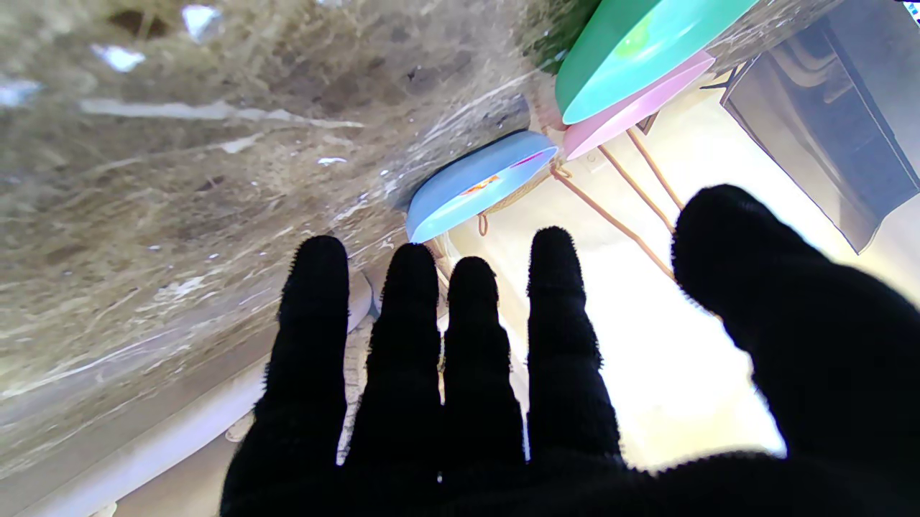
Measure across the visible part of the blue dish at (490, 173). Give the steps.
Real size ≈ 12.0 cm
Edge pixels: (406, 221), (550, 141)
Size in pixels = √((550 - 406)² + (221 - 141)²) = 165 px
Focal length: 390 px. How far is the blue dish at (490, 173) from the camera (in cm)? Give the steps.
Depth = focal length × real size / size in pixels = 390 × 12.0 / 165 = 28.4 cm
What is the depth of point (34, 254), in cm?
11.9
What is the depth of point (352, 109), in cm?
14.3
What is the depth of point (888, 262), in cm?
71.4
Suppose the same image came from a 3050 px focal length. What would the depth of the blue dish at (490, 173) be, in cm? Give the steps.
Depth = focal length × real size / size in pixels = 3050 × 12.0 / 165 = 221.8 cm
